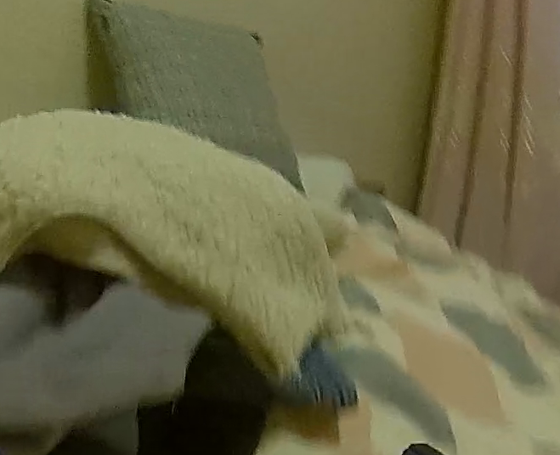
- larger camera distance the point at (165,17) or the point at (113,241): the point at (165,17)
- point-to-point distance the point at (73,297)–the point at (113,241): 36 mm
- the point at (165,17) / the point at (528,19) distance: 1185 mm
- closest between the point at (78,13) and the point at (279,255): the point at (279,255)
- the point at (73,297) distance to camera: 315 mm
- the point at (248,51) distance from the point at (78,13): 384 mm
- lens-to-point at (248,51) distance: 1358 mm
